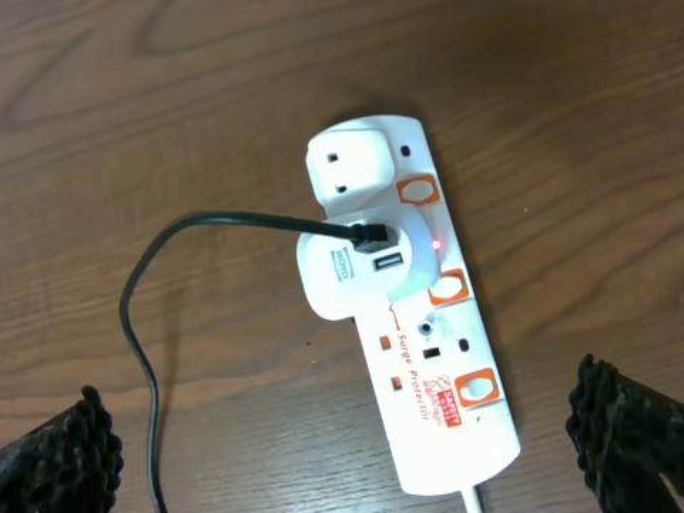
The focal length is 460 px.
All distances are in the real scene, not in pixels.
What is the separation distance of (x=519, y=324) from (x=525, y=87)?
5.51 inches

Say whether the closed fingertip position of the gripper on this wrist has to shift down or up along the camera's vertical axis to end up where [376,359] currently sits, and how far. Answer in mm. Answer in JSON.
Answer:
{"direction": "down", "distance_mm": 23}

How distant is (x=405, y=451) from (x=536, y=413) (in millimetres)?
79

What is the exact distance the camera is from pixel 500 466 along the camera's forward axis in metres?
0.244

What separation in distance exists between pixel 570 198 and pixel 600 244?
0.030 m

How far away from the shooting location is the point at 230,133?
31.4cm

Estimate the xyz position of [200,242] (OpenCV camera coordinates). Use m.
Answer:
(-0.097, -0.009, 0.313)

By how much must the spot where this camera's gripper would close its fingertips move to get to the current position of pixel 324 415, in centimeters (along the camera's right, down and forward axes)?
(-0.8, 6.5, 19.3)

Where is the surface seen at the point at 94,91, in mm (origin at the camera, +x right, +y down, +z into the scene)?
(-186, -124, 339)

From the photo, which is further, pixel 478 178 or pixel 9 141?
pixel 9 141

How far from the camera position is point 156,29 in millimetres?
331

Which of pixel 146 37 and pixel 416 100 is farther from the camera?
pixel 146 37

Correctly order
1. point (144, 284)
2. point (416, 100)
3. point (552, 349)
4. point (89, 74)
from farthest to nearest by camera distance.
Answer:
point (89, 74) → point (144, 284) → point (416, 100) → point (552, 349)

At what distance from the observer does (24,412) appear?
1.093 ft

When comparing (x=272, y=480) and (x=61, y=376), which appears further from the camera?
(x=61, y=376)

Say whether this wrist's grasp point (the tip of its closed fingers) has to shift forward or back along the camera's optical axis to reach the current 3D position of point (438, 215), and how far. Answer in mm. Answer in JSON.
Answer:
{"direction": "forward", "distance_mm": 163}

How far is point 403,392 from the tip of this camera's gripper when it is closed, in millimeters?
166

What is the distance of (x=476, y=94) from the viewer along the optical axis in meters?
0.282

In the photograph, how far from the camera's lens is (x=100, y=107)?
33.7 cm

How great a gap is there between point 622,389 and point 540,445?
20.8cm

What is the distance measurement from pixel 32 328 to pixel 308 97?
0.266 m

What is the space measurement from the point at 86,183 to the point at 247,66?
0.485 ft

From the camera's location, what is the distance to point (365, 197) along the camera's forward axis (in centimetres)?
25.9

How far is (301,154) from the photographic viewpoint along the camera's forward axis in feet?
0.991

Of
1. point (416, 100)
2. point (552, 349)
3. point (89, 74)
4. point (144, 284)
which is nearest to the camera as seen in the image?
point (552, 349)

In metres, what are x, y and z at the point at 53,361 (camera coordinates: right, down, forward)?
(-0.213, 0.077, 0.331)

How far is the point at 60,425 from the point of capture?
0.078 meters
